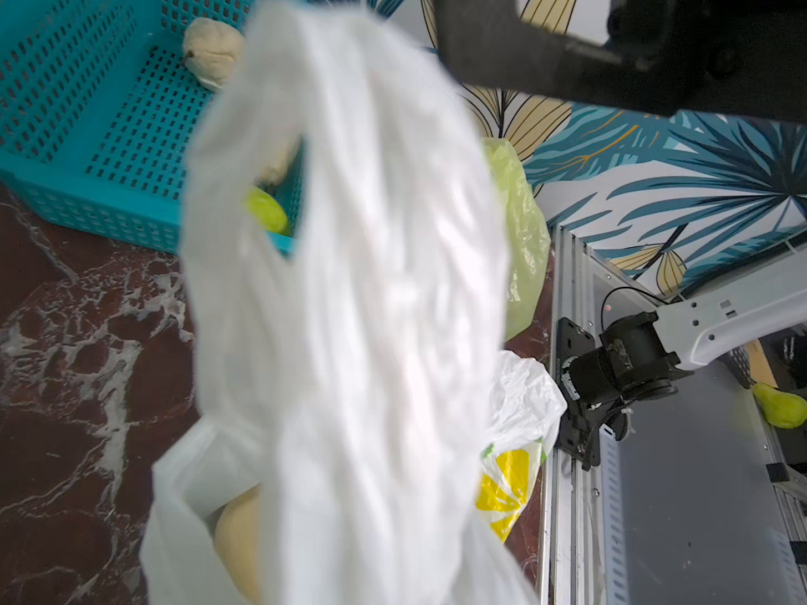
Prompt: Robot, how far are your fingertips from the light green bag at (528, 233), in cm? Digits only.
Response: 30

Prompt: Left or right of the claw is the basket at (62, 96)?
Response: left

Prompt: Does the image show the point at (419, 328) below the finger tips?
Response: no

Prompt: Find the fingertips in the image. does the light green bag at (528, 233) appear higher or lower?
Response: higher

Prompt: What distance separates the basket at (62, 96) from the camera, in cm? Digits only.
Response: 33

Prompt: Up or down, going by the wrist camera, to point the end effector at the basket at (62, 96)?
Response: up

